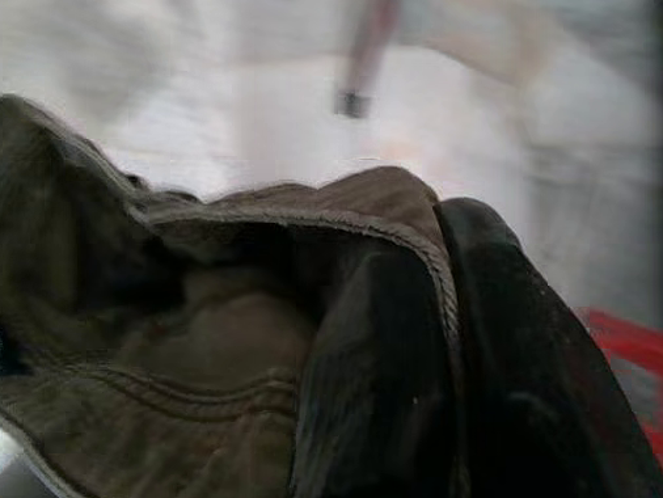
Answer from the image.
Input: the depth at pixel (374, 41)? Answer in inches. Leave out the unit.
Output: 25.9
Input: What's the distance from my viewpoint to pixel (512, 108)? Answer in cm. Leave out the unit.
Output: 74.2
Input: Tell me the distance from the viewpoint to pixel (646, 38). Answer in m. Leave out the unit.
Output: 0.797
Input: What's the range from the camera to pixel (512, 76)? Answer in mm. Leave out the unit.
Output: 740
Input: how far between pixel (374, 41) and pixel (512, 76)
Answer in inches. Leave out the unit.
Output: 8.8
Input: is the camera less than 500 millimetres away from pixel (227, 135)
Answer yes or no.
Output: no
